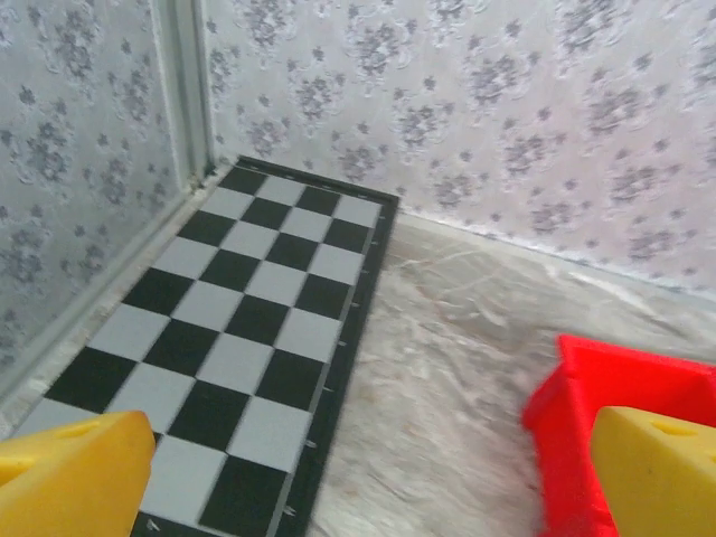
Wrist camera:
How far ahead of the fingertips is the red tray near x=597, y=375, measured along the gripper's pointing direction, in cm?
19.7 centimetres
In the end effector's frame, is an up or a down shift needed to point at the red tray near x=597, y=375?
down
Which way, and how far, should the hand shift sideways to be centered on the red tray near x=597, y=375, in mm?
right by 174 millimetres
